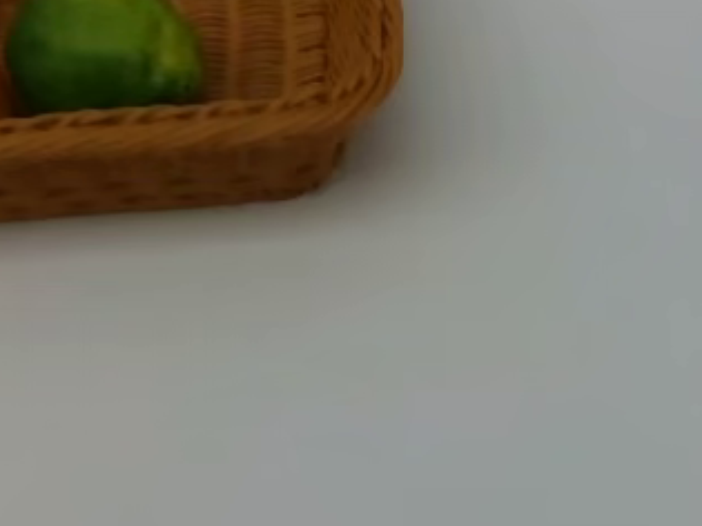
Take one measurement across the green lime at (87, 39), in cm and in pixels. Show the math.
Actual span ≈ 7.7 cm
Edges: (6, 45), (195, 33)
Apparent span = √((195 - 6)² + (45 - 33)²) = 189 px
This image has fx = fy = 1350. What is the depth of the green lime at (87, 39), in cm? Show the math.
Distance from the camera = focal length × actual span / apparent span = 1350 × 7.7 / 189 = 55.0 cm
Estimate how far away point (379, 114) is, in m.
0.61
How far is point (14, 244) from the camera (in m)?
0.56
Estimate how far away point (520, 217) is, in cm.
55.6
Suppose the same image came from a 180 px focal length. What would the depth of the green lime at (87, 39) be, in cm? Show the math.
Distance from the camera = focal length × actual span / apparent span = 180 × 7.7 / 189 = 7.3 cm
